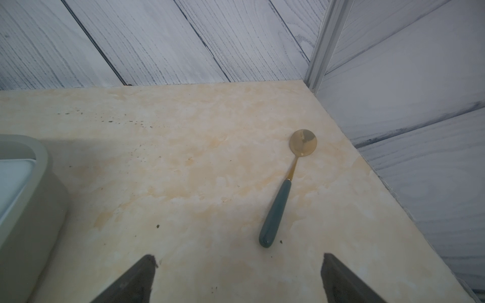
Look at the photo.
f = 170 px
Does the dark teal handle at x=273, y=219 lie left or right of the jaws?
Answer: Right.
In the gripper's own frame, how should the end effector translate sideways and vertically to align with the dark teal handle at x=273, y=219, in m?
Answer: Right: 0.036 m; down: 0.048 m.
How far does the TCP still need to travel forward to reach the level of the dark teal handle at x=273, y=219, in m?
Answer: 0.076 m.
